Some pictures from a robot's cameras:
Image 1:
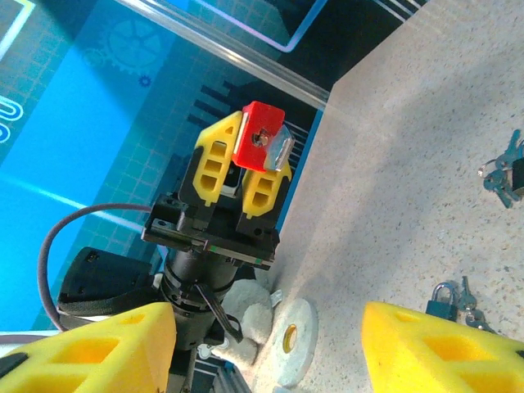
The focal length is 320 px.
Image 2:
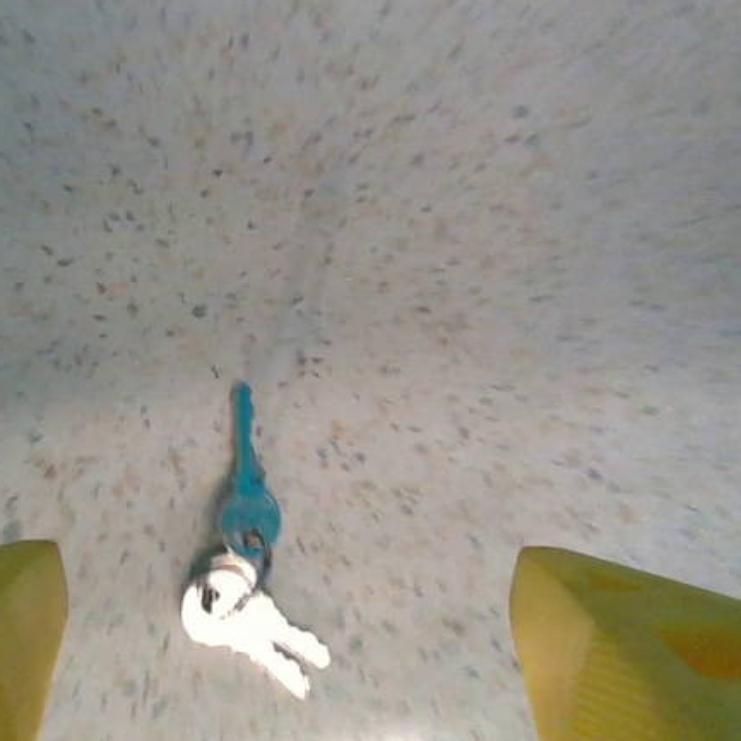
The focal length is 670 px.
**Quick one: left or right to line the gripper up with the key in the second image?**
left

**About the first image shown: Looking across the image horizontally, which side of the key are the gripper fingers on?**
left

